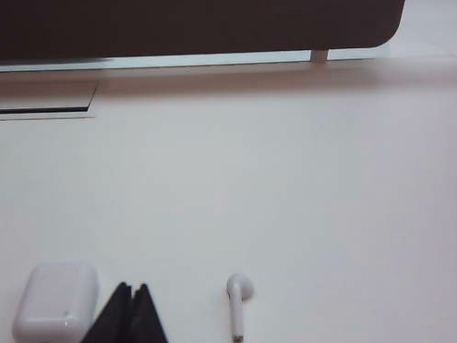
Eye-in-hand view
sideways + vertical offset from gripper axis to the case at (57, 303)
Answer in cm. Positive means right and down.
[-6.1, +13.0]
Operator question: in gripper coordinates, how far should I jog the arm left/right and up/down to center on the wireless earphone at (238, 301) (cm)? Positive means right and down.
[+4.7, +14.1]
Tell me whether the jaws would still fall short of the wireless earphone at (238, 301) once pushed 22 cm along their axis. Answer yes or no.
No
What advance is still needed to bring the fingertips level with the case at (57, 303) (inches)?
3.8
